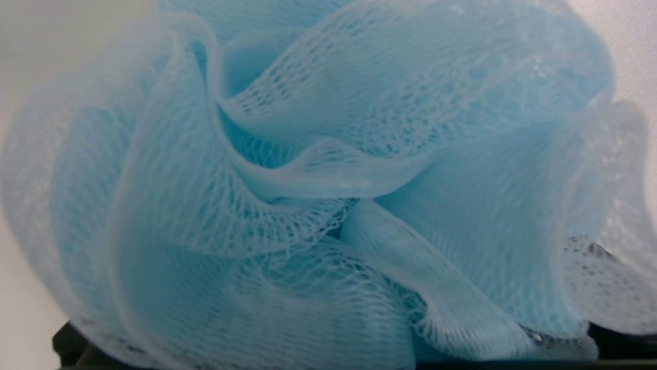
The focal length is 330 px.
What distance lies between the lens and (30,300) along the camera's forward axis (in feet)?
0.698

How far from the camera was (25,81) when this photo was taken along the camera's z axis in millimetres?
131

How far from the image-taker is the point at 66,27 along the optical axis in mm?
118

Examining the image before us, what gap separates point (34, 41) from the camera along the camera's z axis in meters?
0.122

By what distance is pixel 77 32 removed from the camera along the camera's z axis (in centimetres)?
11.9

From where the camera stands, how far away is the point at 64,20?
0.117 metres

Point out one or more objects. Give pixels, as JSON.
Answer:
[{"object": "pouf", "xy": [329, 185]}]

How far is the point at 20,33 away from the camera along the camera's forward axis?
4.75 inches

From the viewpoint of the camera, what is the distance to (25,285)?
0.204 m
